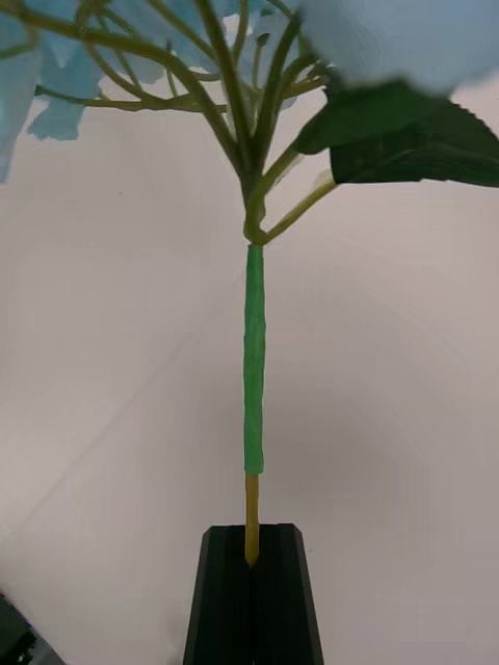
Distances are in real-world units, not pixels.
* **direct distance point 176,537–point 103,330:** 206 millimeters
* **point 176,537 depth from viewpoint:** 373 millimeters
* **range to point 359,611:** 346 millimeters
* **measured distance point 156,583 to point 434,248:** 393 millimeters
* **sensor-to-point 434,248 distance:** 356 millimeters
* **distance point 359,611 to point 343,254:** 311 millimeters
